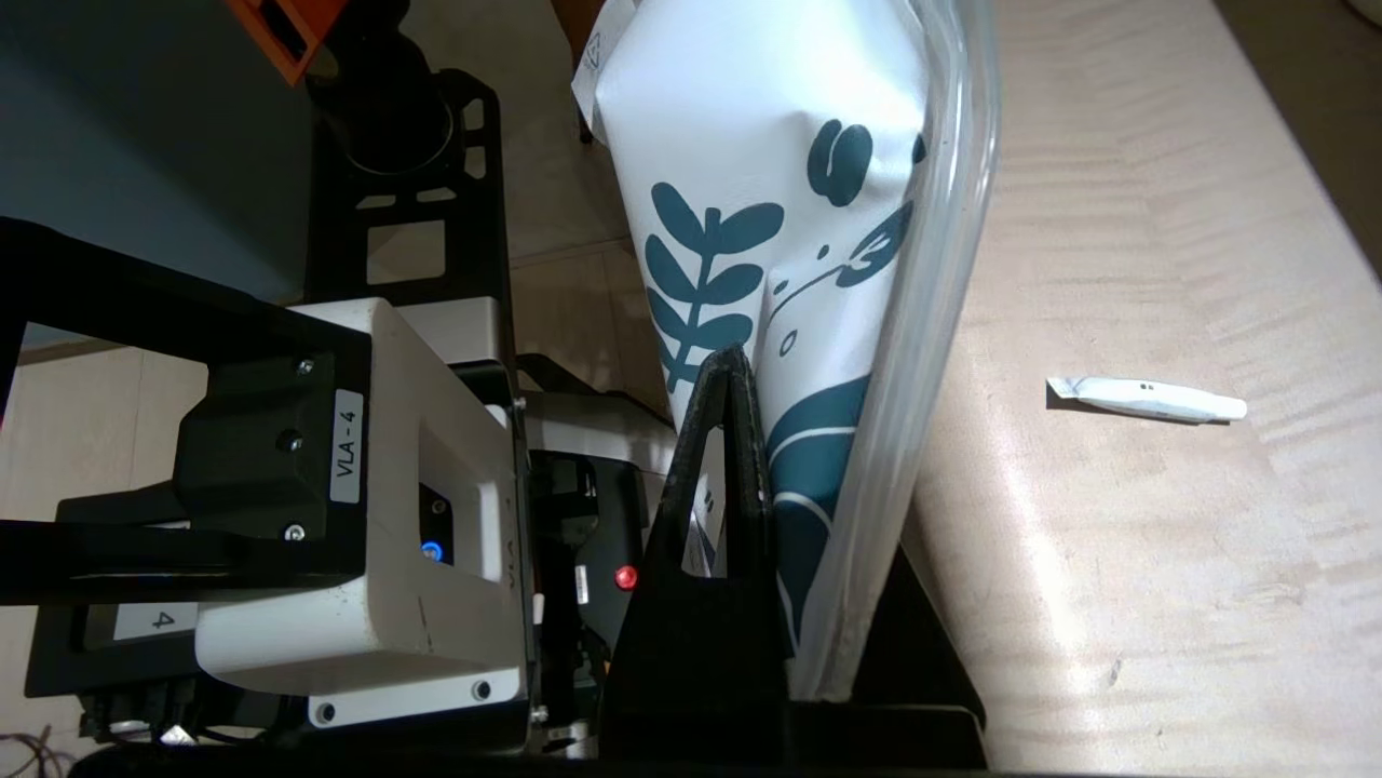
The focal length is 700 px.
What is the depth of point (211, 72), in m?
0.858
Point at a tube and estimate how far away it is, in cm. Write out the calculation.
Position in the image: (1149, 399)
Edge pixels: (1048, 385), (1246, 413)
Size in pixels = sqrt((1246 - 1048)^2 + (413 - 385)^2) = 200 px
Physical size ≈ 7.6 cm
Distance from the camera = focal length * physical size / size in pixels = 700 * 7.6 / 200 = 26.6 cm
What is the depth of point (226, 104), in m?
0.894
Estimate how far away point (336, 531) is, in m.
0.231
